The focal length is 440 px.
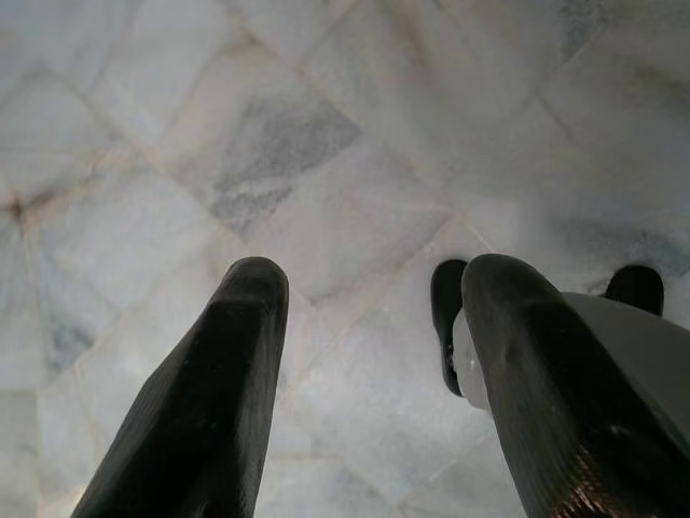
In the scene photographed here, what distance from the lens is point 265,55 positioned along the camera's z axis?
658mm

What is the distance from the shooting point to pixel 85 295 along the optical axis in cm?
73.2

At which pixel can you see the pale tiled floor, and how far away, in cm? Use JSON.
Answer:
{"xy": [325, 162], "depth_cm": 65.2}

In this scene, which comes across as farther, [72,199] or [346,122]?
[72,199]

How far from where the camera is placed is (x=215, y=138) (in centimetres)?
67.8

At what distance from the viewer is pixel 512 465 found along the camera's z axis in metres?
0.08

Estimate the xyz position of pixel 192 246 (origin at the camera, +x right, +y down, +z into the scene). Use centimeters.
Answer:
(-23.9, -1.7, 69.5)

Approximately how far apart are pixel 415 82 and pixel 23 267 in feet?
2.34

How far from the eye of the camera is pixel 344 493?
0.68 m

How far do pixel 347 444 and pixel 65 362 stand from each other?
50.0 cm

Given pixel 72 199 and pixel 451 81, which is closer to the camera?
pixel 451 81

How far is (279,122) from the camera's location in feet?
2.17

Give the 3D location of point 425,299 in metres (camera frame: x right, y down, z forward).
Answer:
(0.119, 0.061, 0.638)

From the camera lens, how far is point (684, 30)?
0.57 meters

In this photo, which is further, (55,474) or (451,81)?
(55,474)

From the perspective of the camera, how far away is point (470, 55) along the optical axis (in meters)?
0.61

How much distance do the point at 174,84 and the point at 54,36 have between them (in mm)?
243

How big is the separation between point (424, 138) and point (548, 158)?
6.83 inches
